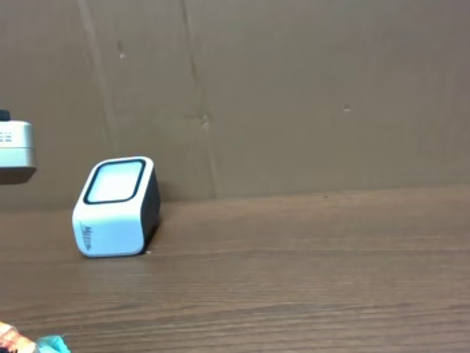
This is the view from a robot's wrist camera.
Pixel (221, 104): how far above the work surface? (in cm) 13.9
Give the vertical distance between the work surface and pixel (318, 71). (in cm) 16.8
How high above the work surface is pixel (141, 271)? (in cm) 0.0
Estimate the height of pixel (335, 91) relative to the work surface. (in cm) 14.0
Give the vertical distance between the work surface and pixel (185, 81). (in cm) 17.5
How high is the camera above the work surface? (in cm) 25.5
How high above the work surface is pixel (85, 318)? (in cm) 0.0
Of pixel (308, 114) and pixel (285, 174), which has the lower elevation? pixel (285, 174)
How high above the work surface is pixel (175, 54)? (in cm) 21.1
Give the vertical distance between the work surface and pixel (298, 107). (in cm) 12.4
